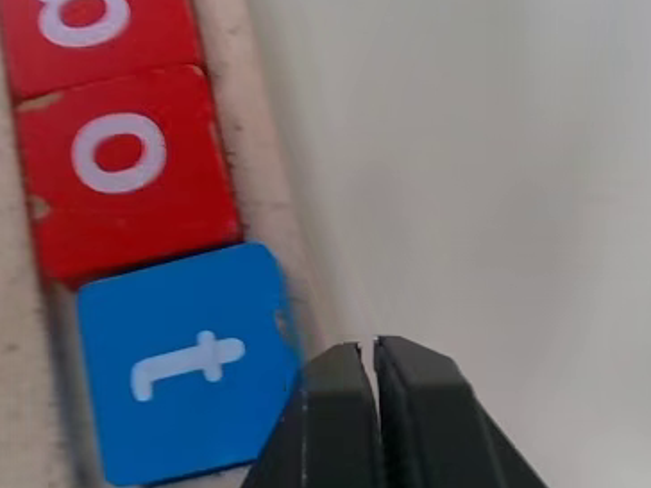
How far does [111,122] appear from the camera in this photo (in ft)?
0.358

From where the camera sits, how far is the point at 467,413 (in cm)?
7.2

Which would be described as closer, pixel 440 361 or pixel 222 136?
pixel 440 361

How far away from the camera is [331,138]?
0.131 m

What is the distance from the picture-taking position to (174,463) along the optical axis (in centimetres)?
9.3

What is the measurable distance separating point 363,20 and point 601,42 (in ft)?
0.150

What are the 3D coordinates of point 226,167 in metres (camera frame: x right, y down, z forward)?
(-0.015, -0.012, 0.110)

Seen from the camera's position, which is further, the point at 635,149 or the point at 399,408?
the point at 635,149

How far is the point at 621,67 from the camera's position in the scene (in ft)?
0.446

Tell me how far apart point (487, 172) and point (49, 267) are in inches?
3.00

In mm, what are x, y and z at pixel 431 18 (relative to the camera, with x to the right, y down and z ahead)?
(20, -43, 138)

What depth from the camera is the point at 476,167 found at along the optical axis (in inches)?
5.10

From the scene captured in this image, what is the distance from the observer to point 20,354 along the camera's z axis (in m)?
0.103

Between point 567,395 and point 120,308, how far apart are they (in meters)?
0.075

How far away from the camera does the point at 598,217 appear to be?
0.417 feet

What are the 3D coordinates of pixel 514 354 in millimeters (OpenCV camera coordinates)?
(32, 19, 120)

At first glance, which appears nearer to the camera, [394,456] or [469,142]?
[394,456]

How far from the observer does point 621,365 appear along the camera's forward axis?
0.392 feet

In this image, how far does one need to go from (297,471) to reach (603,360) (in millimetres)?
73

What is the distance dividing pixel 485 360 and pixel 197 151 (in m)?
0.059
